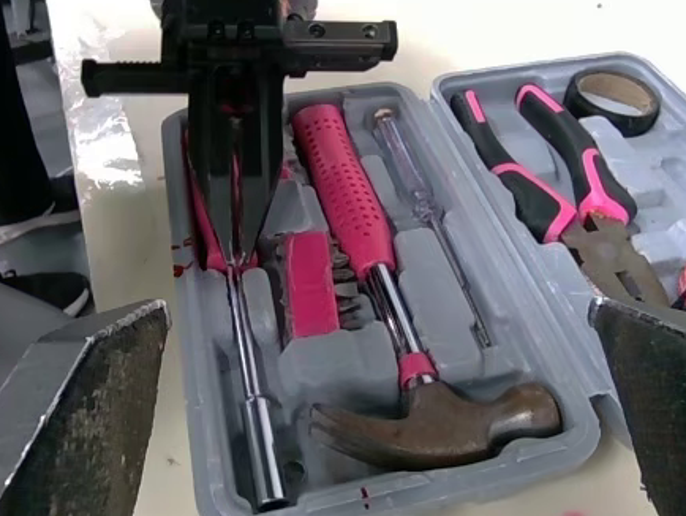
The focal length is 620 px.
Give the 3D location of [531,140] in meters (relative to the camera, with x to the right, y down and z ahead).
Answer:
(0.084, -0.053, 0.283)

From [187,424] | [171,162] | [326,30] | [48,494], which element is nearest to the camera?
[48,494]

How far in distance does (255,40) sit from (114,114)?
137mm

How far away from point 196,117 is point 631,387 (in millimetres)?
176

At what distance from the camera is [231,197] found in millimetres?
221

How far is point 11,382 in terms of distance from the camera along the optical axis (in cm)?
6.6

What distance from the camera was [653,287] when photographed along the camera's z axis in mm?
226

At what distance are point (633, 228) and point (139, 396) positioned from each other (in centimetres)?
22.3

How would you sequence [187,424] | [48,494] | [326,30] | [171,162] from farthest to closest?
1. [171,162]
2. [326,30]
3. [187,424]
4. [48,494]

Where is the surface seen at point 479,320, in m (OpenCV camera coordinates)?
(0.047, 0.022, 0.217)

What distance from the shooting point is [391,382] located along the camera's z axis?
0.197 meters

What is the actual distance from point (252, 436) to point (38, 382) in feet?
0.409

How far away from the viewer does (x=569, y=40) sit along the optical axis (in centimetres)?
37.6

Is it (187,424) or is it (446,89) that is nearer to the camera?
(187,424)

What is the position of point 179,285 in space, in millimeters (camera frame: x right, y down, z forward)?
(-58, 10, 216)

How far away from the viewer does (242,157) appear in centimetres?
22.2

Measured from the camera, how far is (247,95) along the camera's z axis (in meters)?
0.224

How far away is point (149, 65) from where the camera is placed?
0.236 meters

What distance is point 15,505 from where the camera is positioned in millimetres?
55

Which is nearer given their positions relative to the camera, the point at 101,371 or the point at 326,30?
the point at 101,371

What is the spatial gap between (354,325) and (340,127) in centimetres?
10.4

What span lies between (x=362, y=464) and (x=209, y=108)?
0.133 m

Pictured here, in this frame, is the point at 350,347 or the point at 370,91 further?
the point at 370,91
